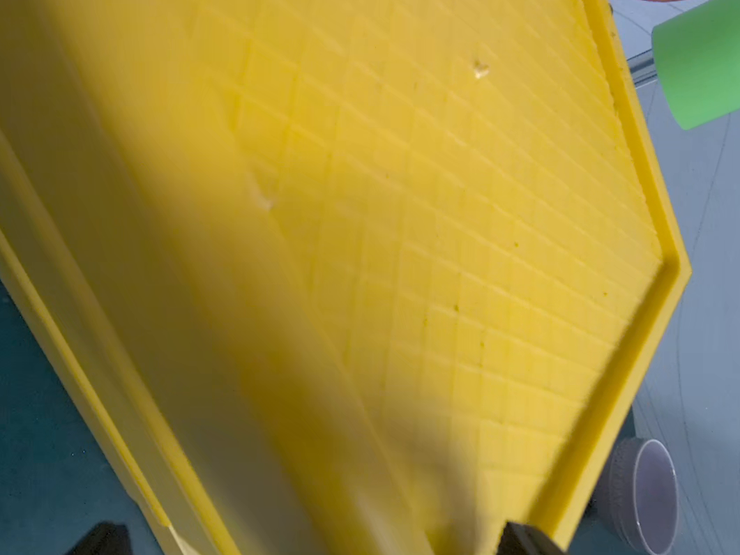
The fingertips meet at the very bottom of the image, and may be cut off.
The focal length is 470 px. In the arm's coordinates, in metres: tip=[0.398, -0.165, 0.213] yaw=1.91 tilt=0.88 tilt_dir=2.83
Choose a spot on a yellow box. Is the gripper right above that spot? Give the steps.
Yellow box: pixel (275, 113)
Spot straight below the gripper: (320, 553)
Error right in the picture ≈ -0.025 m
Error up in the picture ≈ 0.073 m
Picture right, in the arm's axes = (cos(yaw), sin(yaw)) = (cos(1.91), sin(1.91)) = (-0.333, 0.943)
Picture up, in the arm's axes = (-sin(yaw), cos(yaw)) = (-0.943, -0.333)
Move = error right × picture right + error up × picture up = -0.025 × (-0.333, 0.943) + 0.073 × (-0.943, -0.333) = (-0.061, -0.048) m
Target = tip + move = (0.398, -0.165) + (-0.061, -0.048) = (0.337, -0.213) m
Length of the move = √((-0.061)² + (-0.048)²) = 0.078 m
Lined up (within 0.02 m)? 0.078 ≥ 0.02, so no
